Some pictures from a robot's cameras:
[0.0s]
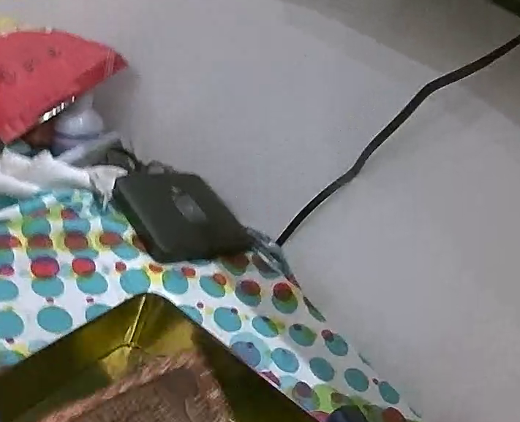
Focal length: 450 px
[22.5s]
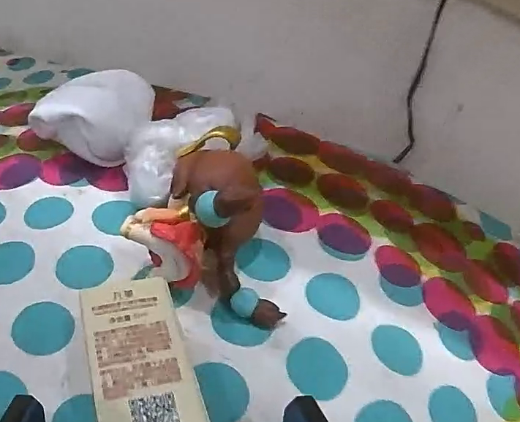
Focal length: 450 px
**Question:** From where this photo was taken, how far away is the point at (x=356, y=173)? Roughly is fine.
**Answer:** 26 cm.

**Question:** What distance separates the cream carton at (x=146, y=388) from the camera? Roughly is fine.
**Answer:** Close to 11 cm.

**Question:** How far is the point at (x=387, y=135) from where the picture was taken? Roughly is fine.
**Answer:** Looks like 27 cm.

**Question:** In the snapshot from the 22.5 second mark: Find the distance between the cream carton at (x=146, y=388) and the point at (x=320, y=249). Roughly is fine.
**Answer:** Straight line: 12 cm.

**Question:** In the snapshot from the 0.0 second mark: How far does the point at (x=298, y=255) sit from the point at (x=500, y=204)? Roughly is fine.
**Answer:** approx 20 cm

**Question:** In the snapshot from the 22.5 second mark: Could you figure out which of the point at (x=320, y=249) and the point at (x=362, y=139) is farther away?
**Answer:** The more distant is the point at (x=362, y=139).

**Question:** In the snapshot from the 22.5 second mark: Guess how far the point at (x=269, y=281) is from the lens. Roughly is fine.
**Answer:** Close to 19 cm.

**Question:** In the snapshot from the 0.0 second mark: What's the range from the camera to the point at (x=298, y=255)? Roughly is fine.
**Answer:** Maybe 43 cm.

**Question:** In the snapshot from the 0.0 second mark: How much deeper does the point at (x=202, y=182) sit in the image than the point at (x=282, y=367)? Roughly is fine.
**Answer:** Around 14 cm, I think.

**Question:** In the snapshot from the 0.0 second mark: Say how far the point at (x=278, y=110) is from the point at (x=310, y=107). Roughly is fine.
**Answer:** Close to 3 cm.

